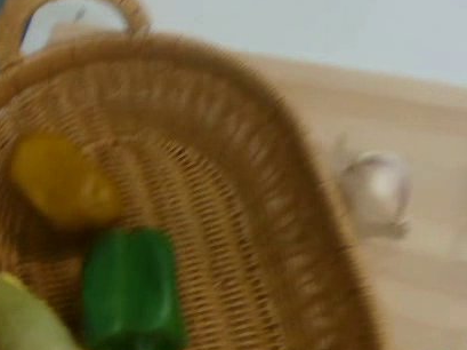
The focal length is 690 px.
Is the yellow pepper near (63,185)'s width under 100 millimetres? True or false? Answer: True.
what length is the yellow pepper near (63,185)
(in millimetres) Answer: ~85 millimetres.
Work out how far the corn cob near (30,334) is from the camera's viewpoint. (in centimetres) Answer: ~42.2 centimetres.
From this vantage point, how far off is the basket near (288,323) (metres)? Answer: ~0.455 metres.
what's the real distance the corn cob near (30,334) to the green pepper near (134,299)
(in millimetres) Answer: ~67 millimetres.
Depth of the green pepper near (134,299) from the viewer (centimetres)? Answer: ~41.6 centimetres.
